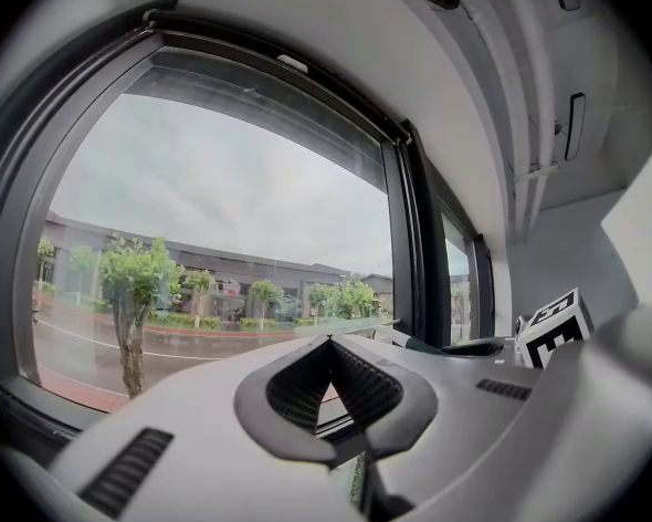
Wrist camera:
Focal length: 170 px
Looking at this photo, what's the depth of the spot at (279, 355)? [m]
about 0.080 m

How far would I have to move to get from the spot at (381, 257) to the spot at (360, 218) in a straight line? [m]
about 0.118 m

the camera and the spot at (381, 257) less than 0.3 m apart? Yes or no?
no

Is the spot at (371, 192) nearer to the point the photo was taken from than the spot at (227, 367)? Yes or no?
no

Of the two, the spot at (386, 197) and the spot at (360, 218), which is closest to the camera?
the spot at (360, 218)

